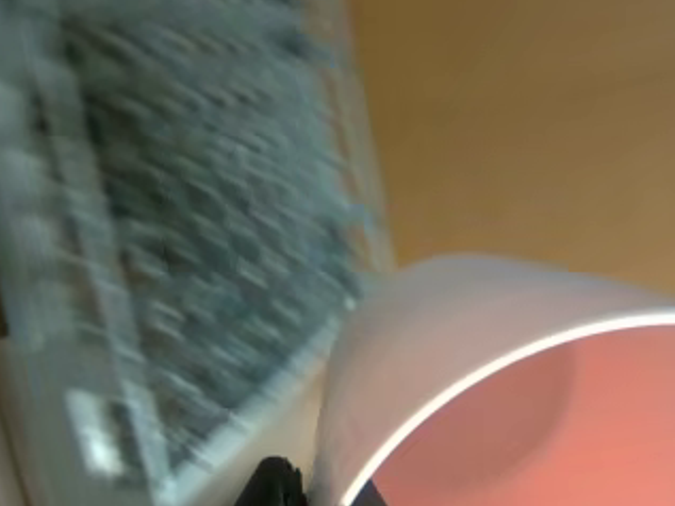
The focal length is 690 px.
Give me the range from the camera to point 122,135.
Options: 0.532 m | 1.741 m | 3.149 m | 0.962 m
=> 0.532 m
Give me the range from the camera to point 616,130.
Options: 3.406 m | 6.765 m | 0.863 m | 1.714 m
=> 0.863 m
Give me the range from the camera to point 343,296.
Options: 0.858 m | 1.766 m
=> 0.858 m
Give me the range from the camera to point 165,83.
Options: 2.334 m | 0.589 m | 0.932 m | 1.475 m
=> 0.589 m
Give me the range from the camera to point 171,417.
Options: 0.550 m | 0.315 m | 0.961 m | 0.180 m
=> 0.550 m
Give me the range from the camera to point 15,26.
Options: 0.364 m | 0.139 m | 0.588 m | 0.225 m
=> 0.364 m
